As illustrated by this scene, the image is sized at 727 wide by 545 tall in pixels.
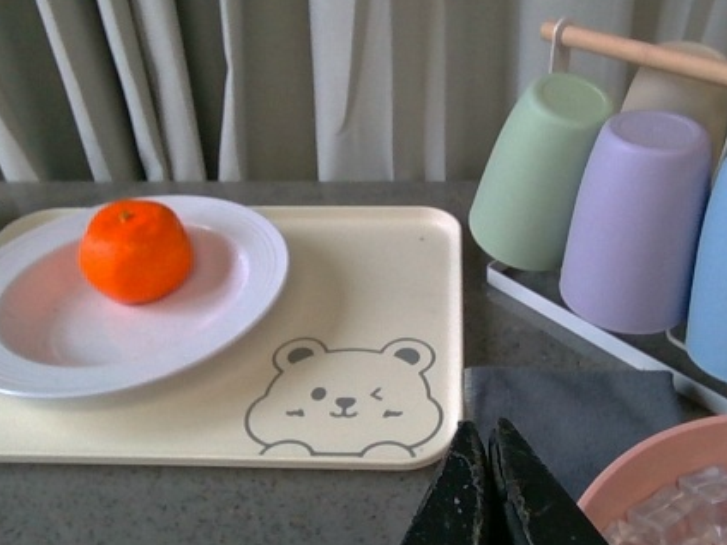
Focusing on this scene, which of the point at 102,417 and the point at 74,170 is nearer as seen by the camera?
the point at 102,417

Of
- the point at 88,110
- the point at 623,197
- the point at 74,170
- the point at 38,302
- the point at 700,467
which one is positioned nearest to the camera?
the point at 700,467

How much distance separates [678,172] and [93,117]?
1.713ft

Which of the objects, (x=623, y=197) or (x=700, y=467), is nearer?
(x=700, y=467)

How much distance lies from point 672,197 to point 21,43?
22.80 inches

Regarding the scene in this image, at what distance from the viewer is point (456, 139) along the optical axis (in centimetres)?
62.9

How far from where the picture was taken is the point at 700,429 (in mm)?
250

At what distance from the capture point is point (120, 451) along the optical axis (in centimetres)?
39.5

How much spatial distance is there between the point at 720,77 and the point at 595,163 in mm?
92

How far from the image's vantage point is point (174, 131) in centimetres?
64.8

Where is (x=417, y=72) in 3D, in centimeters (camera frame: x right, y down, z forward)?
(4.7, -17.1, 58.6)

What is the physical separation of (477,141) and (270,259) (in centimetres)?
25.3

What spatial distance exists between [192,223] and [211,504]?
0.813 feet

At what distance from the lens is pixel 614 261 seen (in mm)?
346

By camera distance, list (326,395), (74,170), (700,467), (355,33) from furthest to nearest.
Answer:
1. (74,170)
2. (355,33)
3. (326,395)
4. (700,467)

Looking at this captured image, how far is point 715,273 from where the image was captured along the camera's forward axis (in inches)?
12.37

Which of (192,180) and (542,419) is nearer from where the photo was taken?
(542,419)

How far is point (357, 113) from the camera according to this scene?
61.3 centimetres

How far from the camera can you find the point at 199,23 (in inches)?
23.46

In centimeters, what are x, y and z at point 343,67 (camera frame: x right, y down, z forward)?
(-1.5, -17.1, 57.9)

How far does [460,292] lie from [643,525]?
0.26 meters

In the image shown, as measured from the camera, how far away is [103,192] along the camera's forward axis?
2.213ft

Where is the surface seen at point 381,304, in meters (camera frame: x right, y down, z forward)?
(0.014, 0.023, 0.491)
